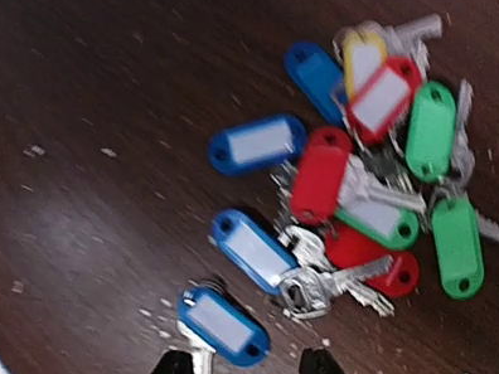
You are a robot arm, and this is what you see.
Between the blue tag at <315, 73> and the blue-tagged key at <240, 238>, the one farther from the gripper's fingertips is the blue tag.
Since the blue-tagged key won't move, the red tag at <321, 169> must go to the left in the image to meet it.
The blue-tagged key is the target; the vertical direction the red tag at <321, 169> needs to travel in the image is down.
